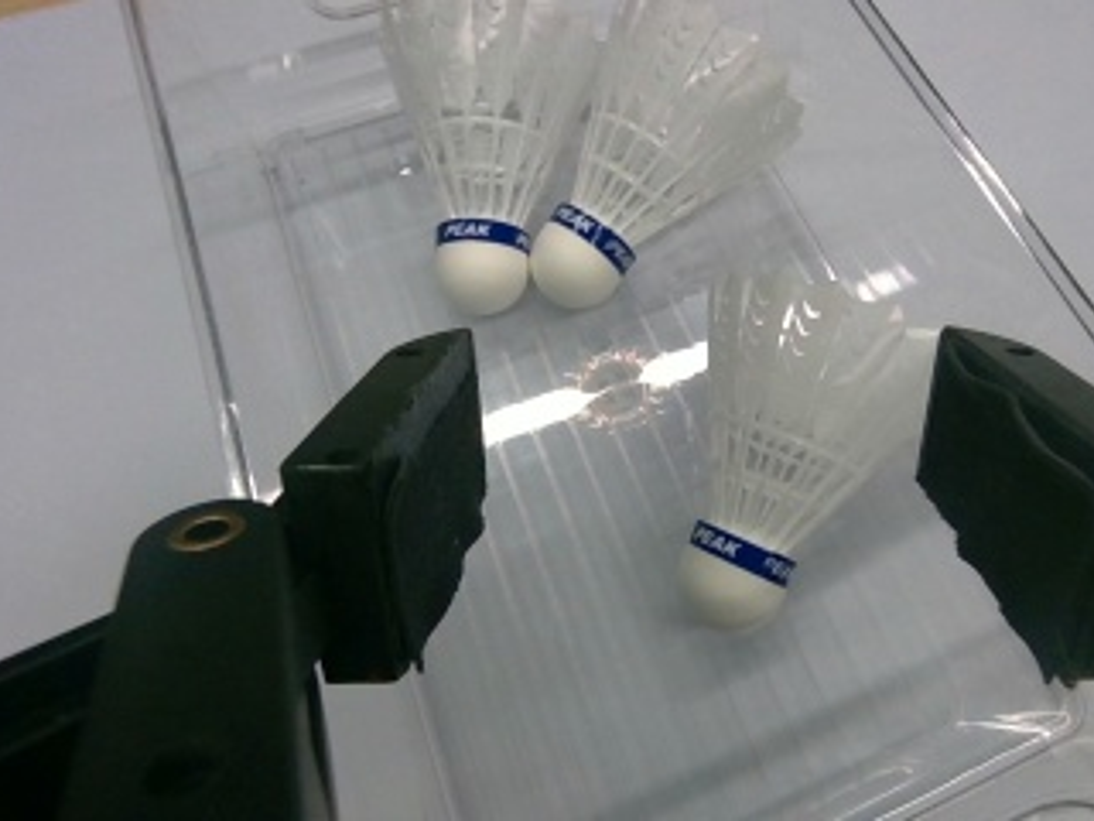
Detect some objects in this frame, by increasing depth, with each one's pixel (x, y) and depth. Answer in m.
- white shuttlecock: [811, 388], 0.159 m
- white shuttlecock: [685, 107], 0.189 m
- white shuttlecock: [490, 90], 0.190 m

